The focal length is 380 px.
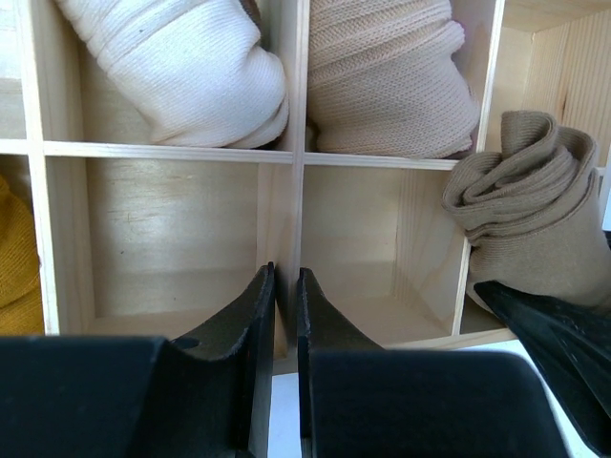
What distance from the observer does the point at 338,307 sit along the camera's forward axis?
18.9cm

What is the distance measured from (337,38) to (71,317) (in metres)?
0.13

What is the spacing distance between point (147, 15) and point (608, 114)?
19.5 cm

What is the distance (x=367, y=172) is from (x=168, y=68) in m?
0.11

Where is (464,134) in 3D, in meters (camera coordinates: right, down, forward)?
(0.058, -0.036, 0.135)

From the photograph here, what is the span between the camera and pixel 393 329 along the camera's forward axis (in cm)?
16.8

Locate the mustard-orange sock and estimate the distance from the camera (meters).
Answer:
(14, 259), 0.130 meters

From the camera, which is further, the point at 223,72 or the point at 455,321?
the point at 455,321

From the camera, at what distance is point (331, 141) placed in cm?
14.7

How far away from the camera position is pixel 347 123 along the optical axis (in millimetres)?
139

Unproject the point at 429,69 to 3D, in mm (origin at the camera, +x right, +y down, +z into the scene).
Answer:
(43, -56, 127)

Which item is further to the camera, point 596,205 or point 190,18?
point 596,205

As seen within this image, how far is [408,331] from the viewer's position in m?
0.17

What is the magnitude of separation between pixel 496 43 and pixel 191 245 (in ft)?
0.48

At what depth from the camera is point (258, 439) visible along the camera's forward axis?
7.6 cm

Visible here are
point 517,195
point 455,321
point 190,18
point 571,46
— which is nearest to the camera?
point 190,18

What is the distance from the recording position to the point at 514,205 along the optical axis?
13.5 cm

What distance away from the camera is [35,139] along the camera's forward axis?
10.5 centimetres
